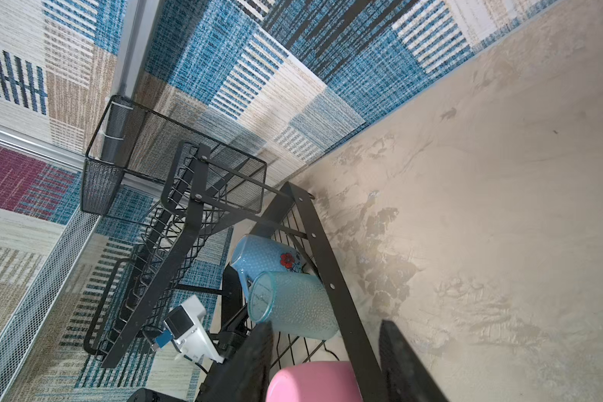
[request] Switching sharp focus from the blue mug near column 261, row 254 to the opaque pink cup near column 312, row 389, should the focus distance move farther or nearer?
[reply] nearer
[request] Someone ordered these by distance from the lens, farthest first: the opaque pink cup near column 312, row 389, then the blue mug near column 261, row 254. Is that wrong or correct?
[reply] wrong
